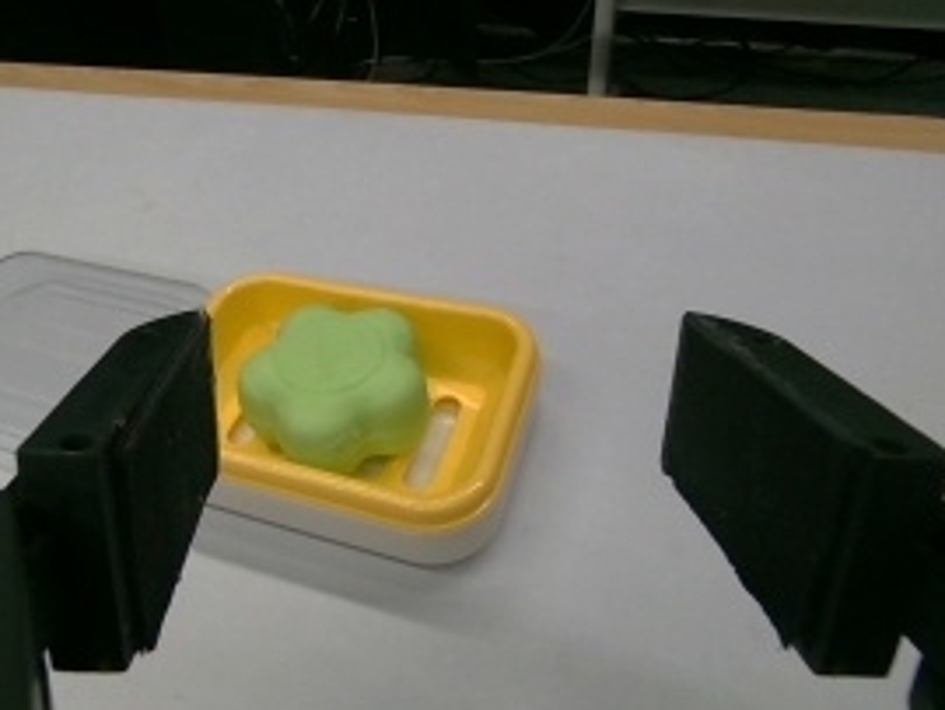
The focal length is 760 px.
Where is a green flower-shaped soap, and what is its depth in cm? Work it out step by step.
Pixel: (334, 396)
Opposite edges: (239, 388), (425, 388)
Size in pixels = 425 - 239 = 186 px
True size ≈ 6.2 cm
Distance from the camera = focal length * true size / size in pixels = 760 * 6.2 / 186 = 25.3 cm
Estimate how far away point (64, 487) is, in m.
0.066
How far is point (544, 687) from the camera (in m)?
0.215
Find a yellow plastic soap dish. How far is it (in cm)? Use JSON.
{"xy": [418, 508], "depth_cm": 22.0}
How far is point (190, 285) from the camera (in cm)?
36.6
